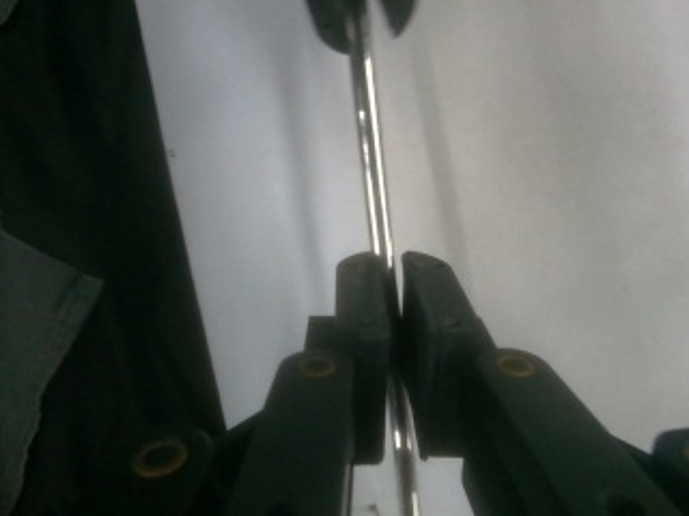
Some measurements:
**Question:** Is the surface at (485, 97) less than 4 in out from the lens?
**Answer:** No

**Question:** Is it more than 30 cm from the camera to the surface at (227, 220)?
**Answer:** No

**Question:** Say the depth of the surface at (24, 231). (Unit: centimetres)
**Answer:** 21.5

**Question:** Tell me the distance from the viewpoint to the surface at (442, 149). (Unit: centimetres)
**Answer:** 17.0

